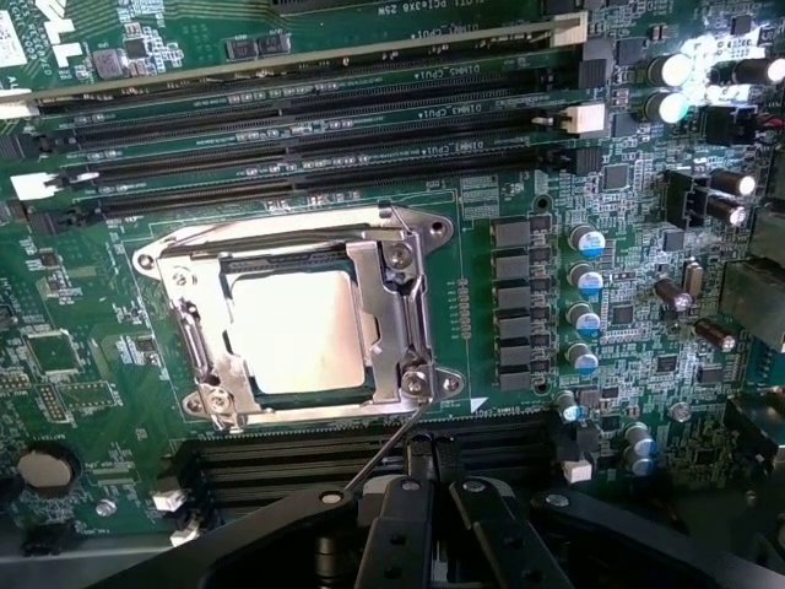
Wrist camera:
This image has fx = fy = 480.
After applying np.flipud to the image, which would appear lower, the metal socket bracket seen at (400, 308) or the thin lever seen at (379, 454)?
The metal socket bracket
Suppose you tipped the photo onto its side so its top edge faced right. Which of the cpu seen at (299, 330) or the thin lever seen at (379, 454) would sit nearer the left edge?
The thin lever
